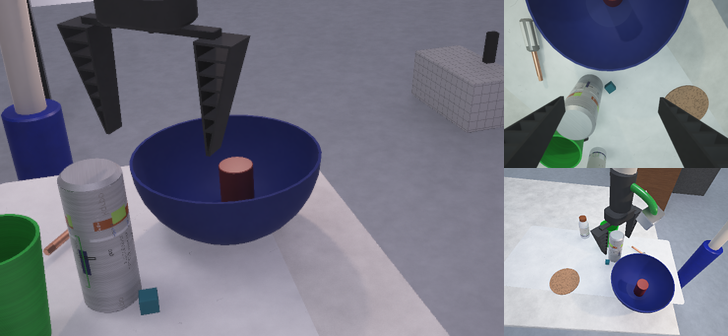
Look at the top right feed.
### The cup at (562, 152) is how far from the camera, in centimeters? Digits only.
28

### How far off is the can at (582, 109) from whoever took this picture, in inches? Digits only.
7

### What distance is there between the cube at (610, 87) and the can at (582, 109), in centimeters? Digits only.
12

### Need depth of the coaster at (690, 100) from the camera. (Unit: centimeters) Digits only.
31

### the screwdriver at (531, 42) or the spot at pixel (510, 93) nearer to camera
screwdriver at (531, 42)

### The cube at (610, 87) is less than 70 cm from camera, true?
Yes.

